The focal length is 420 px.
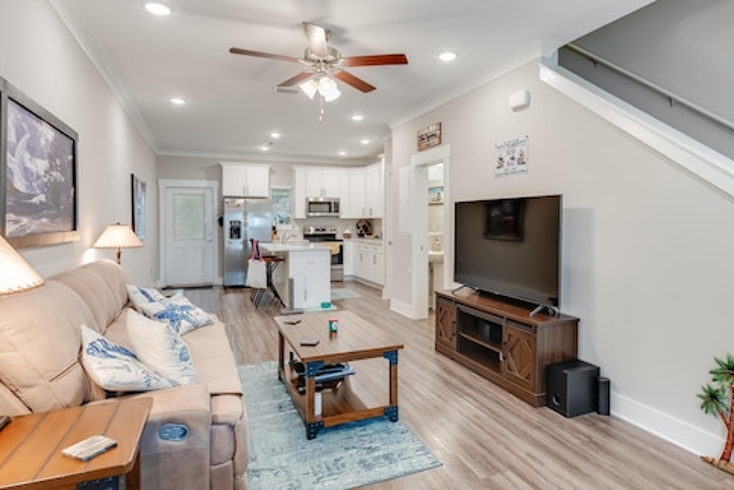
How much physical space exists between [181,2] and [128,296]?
86.3 inches

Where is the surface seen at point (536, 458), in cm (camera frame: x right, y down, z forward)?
(96, 120, 240)

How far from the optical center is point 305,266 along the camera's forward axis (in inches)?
241

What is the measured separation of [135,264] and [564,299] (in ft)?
17.2

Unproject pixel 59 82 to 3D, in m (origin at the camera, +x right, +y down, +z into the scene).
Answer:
(-1.95, -1.05, 2.74)

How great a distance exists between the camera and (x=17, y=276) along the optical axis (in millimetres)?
1334

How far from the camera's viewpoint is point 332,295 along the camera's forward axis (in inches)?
293

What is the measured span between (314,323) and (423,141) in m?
2.77

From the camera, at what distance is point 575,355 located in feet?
10.3

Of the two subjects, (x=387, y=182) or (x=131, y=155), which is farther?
(x=387, y=182)

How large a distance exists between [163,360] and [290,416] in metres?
1.12

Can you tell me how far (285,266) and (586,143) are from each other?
443cm

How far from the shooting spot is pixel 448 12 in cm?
277

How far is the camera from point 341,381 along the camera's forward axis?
3378mm

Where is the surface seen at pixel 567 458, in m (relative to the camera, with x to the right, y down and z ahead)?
(1.14, 1.20, 2.39)

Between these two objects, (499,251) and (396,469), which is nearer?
(396,469)

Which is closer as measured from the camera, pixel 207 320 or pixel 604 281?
pixel 604 281

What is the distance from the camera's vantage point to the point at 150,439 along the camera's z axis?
5.87 feet

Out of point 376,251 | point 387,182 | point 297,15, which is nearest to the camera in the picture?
point 297,15

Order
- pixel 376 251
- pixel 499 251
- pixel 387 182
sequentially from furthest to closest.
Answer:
pixel 376 251 → pixel 387 182 → pixel 499 251

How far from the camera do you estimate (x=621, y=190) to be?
2.77 meters

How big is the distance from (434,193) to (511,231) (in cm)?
369

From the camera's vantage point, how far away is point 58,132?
2639 millimetres
